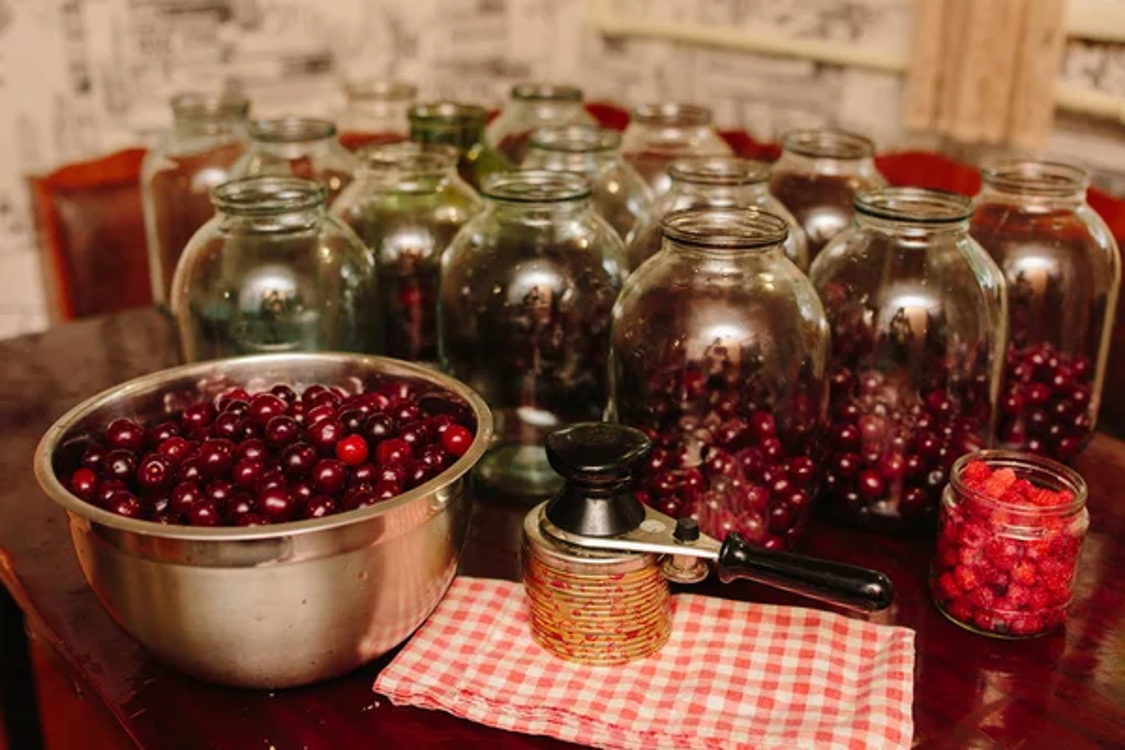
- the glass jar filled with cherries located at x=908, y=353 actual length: 0.243 metres
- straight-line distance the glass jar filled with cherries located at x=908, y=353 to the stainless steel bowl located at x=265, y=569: 0.498 metres
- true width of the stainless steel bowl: 0.230 metres
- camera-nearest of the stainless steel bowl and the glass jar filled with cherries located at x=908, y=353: the stainless steel bowl
